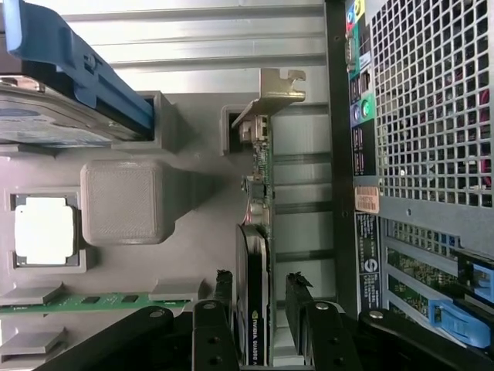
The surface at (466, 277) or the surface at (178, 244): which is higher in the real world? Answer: The surface at (466, 277) is higher.
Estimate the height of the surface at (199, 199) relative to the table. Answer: It's 0.0 centimeters up.
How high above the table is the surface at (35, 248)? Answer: It's 1.5 centimeters up.
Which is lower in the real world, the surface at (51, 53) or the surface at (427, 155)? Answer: The surface at (427, 155) is lower.
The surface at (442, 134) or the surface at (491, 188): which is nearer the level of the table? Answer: It's the surface at (442, 134).
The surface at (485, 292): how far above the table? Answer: It's 14.1 centimeters up.
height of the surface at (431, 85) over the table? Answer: Its height is 11.2 centimeters.
